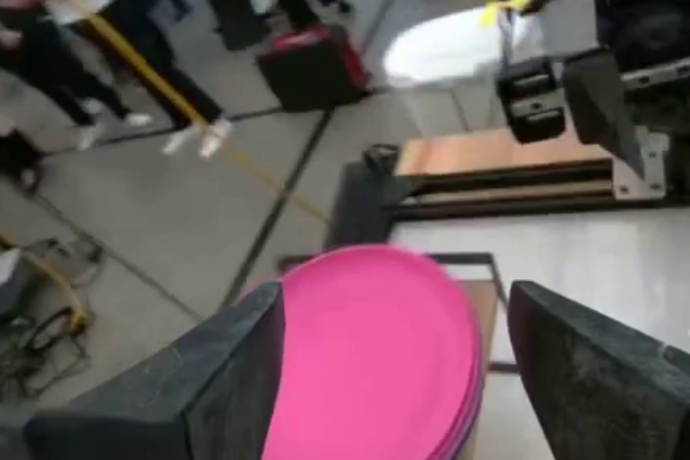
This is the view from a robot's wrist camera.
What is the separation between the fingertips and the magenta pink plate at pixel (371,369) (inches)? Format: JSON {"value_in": 9.4}
